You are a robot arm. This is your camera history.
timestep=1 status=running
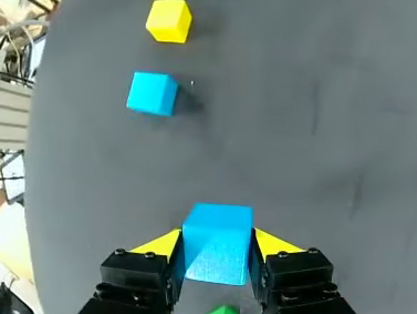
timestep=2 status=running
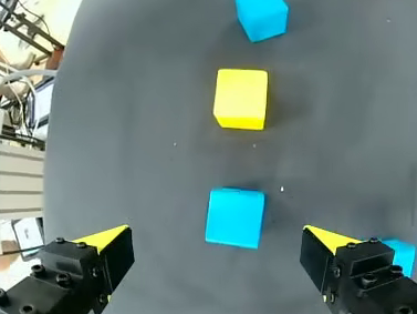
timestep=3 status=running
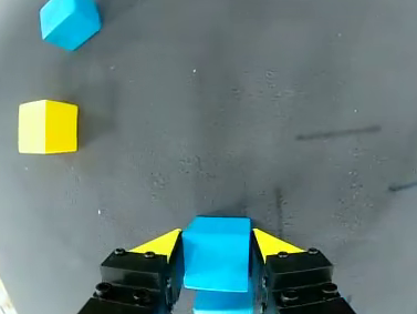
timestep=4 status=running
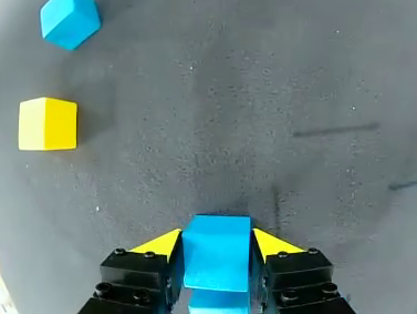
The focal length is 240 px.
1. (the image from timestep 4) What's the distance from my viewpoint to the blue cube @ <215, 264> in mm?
93 millimetres
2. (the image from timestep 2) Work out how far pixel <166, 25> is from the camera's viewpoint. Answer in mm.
183 millimetres
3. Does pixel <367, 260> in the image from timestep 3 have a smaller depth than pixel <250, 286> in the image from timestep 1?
yes
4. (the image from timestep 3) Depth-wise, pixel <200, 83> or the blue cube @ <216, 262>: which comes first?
the blue cube @ <216, 262>
